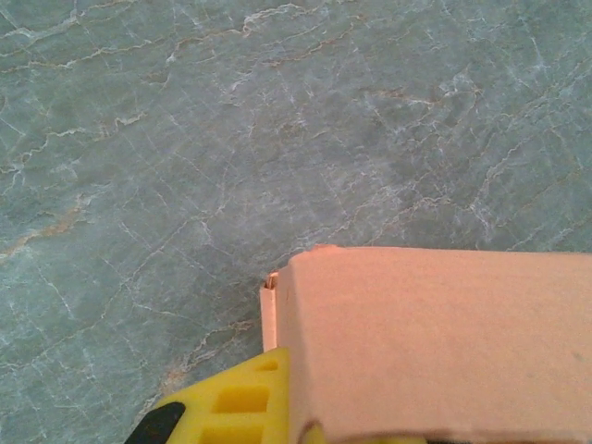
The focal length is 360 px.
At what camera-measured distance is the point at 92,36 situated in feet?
0.651

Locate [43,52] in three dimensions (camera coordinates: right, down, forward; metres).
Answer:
(-0.133, -0.091, 0.193)

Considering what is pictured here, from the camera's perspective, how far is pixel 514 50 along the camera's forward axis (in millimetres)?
254

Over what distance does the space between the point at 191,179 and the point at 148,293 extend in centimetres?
6.5

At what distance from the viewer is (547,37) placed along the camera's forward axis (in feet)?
0.854

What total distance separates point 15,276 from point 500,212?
0.285 m

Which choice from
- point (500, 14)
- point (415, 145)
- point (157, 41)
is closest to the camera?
point (157, 41)

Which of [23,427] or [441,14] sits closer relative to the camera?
[23,427]

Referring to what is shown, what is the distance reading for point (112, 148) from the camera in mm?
195

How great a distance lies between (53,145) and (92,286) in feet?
0.252

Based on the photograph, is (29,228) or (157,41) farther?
(157,41)

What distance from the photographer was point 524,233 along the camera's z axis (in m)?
0.241

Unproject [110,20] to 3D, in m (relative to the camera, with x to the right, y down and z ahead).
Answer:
(-0.101, -0.113, 0.201)

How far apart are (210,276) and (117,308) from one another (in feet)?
0.163

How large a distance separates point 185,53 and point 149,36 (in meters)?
0.022

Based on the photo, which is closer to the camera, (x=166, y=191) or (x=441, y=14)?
(x=166, y=191)

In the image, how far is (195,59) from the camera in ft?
0.684

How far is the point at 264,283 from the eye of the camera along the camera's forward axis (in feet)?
0.671

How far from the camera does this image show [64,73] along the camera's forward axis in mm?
194

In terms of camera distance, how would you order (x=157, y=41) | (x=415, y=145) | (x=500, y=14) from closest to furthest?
1. (x=157, y=41)
2. (x=415, y=145)
3. (x=500, y=14)

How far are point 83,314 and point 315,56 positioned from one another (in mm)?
196

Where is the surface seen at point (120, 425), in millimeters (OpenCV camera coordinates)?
(-87, 103, 183)

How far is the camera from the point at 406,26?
23.8 cm
